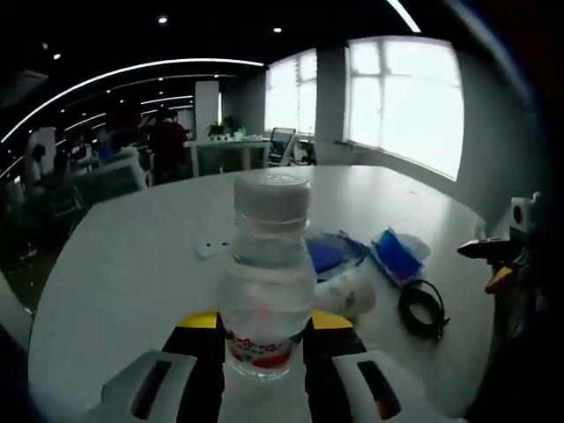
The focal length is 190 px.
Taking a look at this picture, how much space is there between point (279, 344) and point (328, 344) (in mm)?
28

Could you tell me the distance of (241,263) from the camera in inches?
3.22

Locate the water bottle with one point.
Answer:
(265, 273)

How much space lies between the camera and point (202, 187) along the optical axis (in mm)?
697

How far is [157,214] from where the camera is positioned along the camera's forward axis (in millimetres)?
504

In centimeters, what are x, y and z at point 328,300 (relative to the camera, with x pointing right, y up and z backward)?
(7.0, -9.4, -21.2)

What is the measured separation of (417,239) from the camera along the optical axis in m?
0.330

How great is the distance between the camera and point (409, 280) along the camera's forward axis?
0.282 metres

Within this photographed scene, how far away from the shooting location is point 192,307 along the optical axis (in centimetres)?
24.8

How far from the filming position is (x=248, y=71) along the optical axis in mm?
3948

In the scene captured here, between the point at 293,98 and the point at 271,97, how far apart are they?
835 mm

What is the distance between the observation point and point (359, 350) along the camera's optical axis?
62mm

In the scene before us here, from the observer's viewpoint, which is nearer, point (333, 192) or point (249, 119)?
point (333, 192)

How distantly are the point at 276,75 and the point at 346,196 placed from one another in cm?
439.4

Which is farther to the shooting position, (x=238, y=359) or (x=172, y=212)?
(x=172, y=212)

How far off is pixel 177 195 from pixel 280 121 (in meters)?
3.787

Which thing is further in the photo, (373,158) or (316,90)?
(316,90)

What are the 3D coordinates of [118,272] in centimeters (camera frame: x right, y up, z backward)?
(-31.8, -10.0, -28.7)
